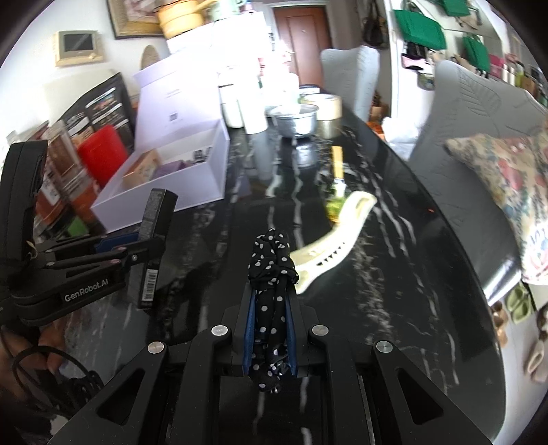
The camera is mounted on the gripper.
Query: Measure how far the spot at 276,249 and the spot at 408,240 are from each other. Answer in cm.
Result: Roughly 14.5 centimetres
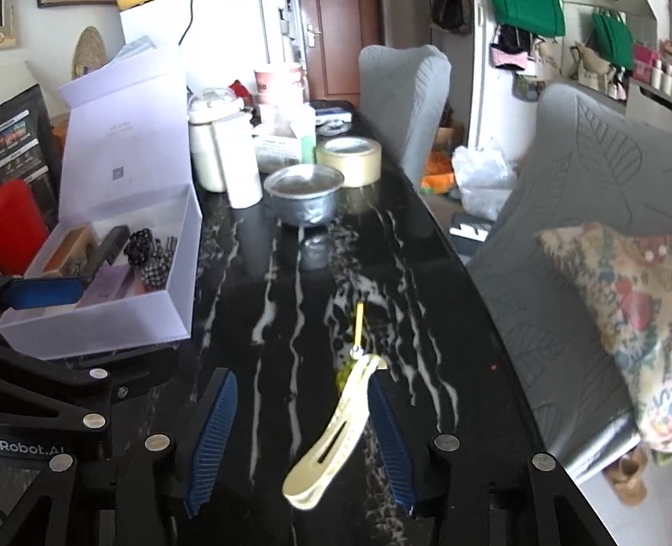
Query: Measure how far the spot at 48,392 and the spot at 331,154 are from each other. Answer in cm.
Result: Roughly 46.6 centimetres
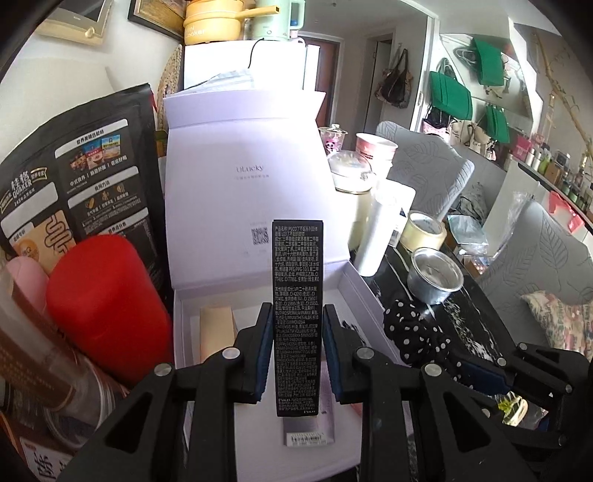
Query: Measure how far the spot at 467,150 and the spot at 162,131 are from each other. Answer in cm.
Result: Roughly 241.7 centimetres
